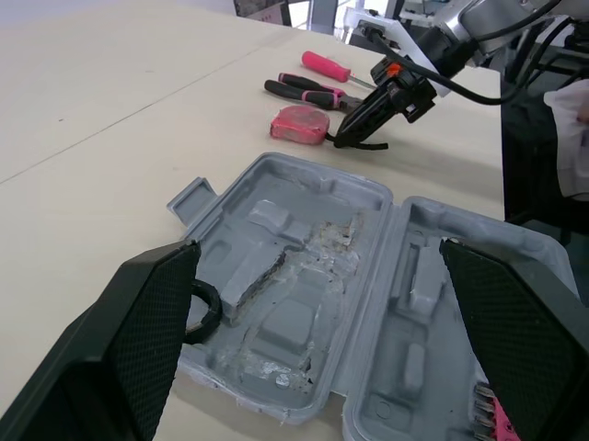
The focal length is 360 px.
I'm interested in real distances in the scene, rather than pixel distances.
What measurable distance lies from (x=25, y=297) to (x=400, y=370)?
229 millimetres

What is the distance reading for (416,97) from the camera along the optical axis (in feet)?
1.114

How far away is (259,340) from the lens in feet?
0.670

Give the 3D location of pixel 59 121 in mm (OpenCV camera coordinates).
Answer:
(-250, -108, 385)

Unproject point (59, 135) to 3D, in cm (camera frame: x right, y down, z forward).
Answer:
(-23.6, -8.8, 36.5)

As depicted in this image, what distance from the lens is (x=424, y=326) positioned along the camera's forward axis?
8.50 inches

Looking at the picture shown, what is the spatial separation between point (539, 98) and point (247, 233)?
0.985 metres

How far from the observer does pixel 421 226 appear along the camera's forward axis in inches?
11.22

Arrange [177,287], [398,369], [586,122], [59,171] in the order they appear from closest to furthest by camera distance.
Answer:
1. [177,287]
2. [398,369]
3. [59,171]
4. [586,122]

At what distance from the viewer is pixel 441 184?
0.350 metres

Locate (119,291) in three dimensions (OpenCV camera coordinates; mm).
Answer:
(-32, 13, 67)

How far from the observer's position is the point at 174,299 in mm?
83

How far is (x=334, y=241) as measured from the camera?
26.8 centimetres

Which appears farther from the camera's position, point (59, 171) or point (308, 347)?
point (59, 171)

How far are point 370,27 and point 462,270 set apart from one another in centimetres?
29.0

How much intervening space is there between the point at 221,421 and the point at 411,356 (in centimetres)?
10.6

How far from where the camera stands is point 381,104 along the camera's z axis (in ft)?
1.144

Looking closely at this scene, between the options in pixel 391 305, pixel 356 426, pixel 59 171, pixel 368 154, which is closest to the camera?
pixel 356 426

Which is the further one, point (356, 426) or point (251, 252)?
point (251, 252)

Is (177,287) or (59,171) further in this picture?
(59,171)

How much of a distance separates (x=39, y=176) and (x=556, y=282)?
368 mm

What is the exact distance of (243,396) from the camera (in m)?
0.168

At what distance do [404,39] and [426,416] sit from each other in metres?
0.299
